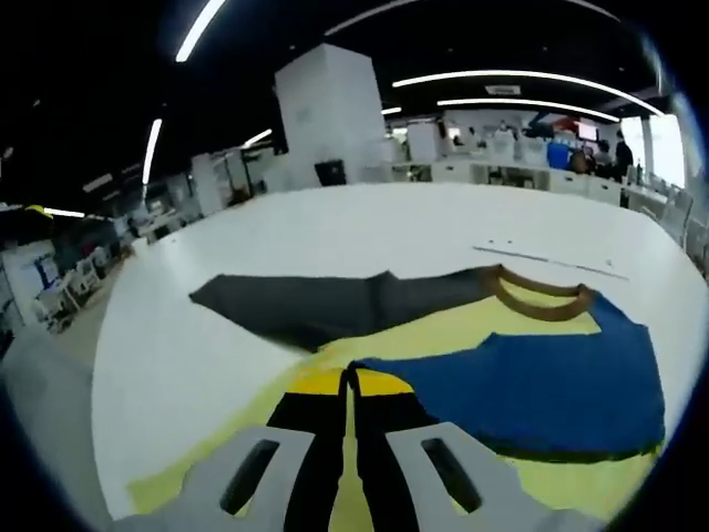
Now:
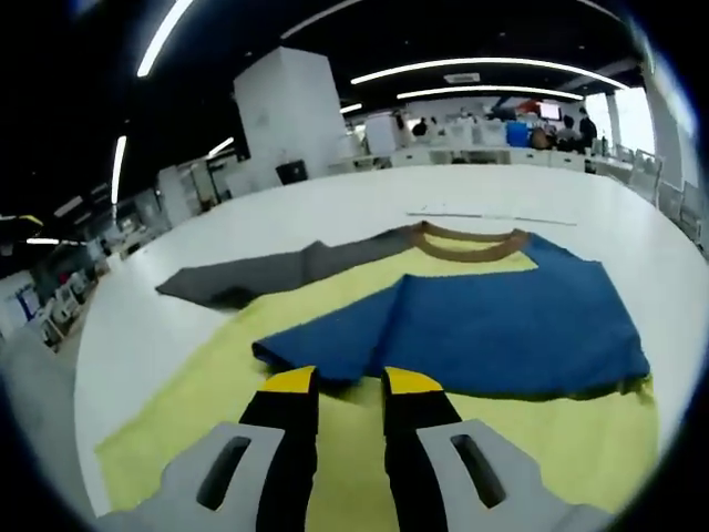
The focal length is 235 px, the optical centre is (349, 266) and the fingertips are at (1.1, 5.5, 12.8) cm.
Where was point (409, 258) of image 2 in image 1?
[490, 310]
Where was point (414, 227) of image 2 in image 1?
[490, 269]
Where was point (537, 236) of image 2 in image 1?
[600, 295]
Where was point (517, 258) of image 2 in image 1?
[585, 319]
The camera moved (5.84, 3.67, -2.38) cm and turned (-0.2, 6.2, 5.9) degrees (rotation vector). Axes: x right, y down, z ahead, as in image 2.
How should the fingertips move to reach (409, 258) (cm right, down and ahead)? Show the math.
Match in image 1: (490, 310)
Lens distortion: too large to triangulate
Estimated depth: about 24.1 cm
Right of the camera = (x - centre x) * depth / focal length = (409 - 349) * 24.1 / 235 = 6.2 cm
Down from the camera = (y - centre y) * depth / focal length = (258 - 266) * 24.1 / 235 = -0.8 cm
From the fingertips = (right, down, depth) - fingertips = (6.2, -0.8, 24.1) - (1.1, 5.5, 12.8) = (5.1, -6.3, 11.3) cm
Between the fingers? no
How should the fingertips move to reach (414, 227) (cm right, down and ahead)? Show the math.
Match in image 1: (490, 269)
Lens distortion: too large to triangulate
Estimated depth: about 28.4 cm
Right of the camera: about 8.2 cm
Down from the camera: about -4.9 cm
From the fingertips = (right, down, depth) - fingertips = (8.2, -4.9, 28.4) - (1.1, 5.5, 12.8) = (7.1, -10.4, 15.6) cm
Between the fingers? no
